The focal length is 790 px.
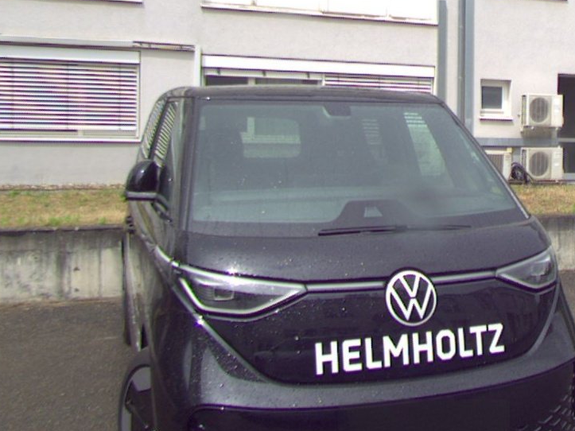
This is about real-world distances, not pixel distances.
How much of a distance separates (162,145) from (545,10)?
11108 millimetres

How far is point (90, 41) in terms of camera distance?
13072 mm

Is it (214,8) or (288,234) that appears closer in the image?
(288,234)

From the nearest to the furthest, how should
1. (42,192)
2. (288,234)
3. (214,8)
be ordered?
(288,234)
(42,192)
(214,8)

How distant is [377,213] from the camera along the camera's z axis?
344 centimetres

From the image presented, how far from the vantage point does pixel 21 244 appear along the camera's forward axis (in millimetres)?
7920

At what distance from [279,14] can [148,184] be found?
395 inches

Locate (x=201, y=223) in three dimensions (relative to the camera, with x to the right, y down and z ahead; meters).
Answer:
(-0.34, 0.03, 3.43)

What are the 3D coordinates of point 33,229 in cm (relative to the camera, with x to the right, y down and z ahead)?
(-232, 11, 796)

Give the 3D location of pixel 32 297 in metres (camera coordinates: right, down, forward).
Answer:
(-2.35, 0.72, 8.08)

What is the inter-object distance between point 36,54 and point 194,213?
34.6 feet

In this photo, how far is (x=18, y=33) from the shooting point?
12913 mm

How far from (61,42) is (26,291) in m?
6.11

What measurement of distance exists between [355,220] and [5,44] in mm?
10841

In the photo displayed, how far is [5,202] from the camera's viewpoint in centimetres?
1090

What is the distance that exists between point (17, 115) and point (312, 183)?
9.80 m

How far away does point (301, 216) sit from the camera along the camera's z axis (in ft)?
11.4

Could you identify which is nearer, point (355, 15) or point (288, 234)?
point (288, 234)

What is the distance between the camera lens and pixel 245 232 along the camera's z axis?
3.40 m

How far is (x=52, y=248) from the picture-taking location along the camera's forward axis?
26.2 ft

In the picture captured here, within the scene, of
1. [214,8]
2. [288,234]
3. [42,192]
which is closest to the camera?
[288,234]

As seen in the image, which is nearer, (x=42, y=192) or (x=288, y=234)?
(x=288, y=234)

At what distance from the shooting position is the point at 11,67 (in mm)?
13035
